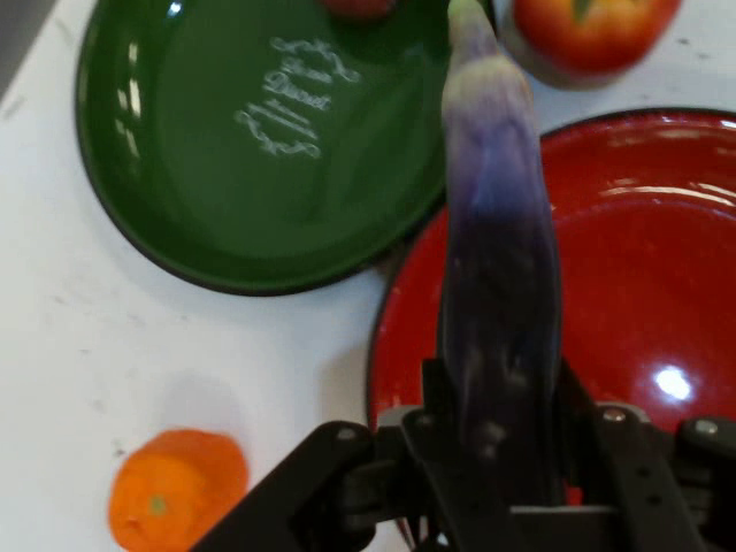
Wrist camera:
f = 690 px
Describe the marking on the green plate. White lettering with decorative scrolls
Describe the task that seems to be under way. A gripper is holding an eggplant, seemingly to move it to or from a plate.
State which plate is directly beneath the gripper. The red plate is beneath the gripper.
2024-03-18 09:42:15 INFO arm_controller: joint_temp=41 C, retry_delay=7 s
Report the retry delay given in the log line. 7 s
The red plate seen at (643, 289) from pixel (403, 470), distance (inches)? I'd say 8.9 inches.
